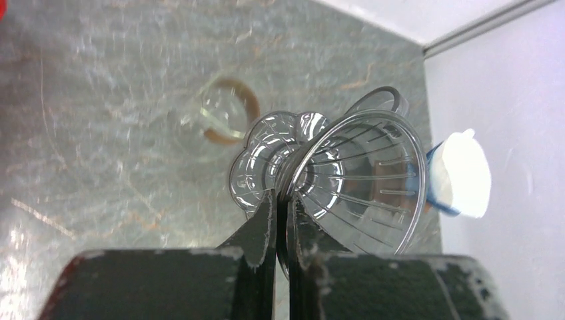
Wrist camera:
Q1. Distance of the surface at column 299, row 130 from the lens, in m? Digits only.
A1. 0.209

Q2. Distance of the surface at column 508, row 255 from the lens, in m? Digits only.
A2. 0.605

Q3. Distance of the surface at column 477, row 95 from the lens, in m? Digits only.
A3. 0.669

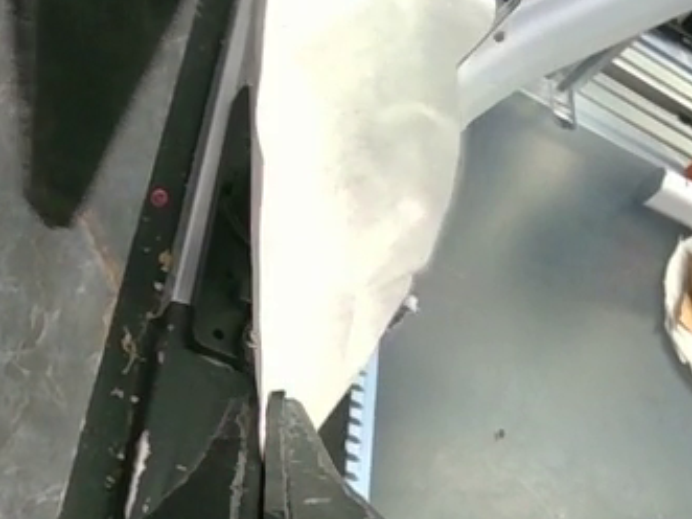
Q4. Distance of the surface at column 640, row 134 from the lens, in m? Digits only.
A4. 0.850

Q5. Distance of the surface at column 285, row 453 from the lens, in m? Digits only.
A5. 0.111

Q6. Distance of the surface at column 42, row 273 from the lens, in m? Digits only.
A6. 0.442

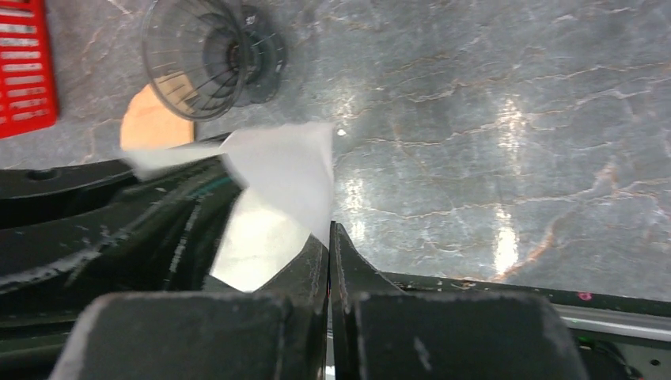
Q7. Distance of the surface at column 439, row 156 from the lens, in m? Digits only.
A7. 0.309

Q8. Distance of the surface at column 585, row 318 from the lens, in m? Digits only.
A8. 0.306

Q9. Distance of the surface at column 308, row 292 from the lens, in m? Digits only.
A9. 0.077

